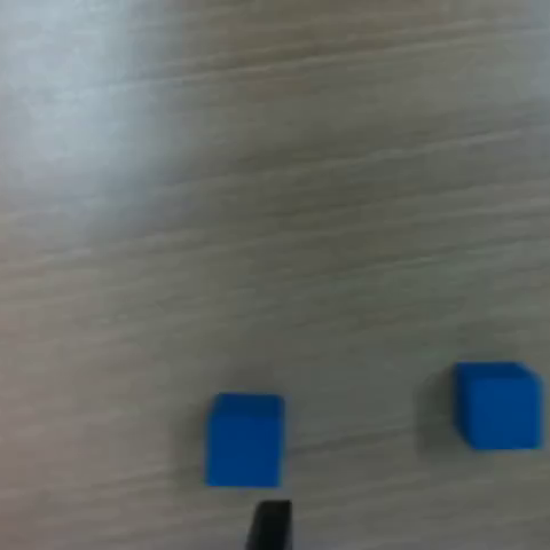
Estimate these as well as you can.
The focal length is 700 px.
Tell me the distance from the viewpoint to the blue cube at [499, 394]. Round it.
Around 25 centimetres.

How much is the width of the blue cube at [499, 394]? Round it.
3 centimetres wide.

